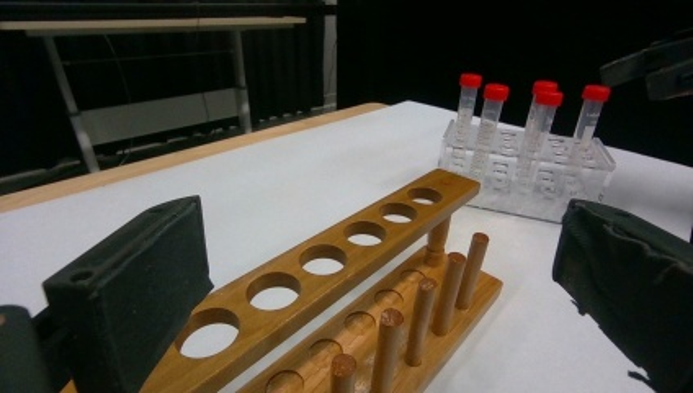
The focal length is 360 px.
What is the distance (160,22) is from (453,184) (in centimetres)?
119.4

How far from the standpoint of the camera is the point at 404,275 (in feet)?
0.874

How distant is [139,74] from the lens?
5.977ft

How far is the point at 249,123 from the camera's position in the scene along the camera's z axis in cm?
195.7

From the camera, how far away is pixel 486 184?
0.365 m

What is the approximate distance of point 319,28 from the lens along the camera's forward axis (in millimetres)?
2641

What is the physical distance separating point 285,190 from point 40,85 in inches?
78.51

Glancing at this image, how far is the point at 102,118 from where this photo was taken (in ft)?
5.025

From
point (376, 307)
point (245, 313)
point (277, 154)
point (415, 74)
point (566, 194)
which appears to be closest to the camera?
point (245, 313)

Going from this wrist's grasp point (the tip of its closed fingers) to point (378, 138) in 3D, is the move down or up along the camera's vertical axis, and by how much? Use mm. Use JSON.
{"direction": "up", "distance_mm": 103}

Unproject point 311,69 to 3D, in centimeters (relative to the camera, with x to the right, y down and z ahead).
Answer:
(-27.0, -97.2, 270.8)

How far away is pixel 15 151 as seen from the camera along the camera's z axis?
5.627 ft

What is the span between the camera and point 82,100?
169.8 centimetres

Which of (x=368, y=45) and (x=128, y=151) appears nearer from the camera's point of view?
(x=368, y=45)

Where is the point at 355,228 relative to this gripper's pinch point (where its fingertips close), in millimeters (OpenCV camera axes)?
(-5, 10, 85)

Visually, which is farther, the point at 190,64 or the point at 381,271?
the point at 190,64

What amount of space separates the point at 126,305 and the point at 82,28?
4.079ft

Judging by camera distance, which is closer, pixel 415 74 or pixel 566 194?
pixel 566 194

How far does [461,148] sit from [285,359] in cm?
25.8

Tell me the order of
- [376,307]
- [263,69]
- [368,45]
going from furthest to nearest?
1. [263,69]
2. [368,45]
3. [376,307]

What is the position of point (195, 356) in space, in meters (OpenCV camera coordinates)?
(-0.094, 0.098, 0.218)

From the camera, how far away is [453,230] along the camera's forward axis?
34.7cm

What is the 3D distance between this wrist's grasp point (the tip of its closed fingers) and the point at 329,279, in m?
0.056

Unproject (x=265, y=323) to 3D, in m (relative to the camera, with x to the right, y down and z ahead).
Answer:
(-0.031, 0.048, 0.136)

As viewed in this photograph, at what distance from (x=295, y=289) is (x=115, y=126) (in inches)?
70.23

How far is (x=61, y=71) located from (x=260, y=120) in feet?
4.326

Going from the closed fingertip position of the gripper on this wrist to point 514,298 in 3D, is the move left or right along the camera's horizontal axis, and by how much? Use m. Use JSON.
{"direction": "right", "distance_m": 0.116}
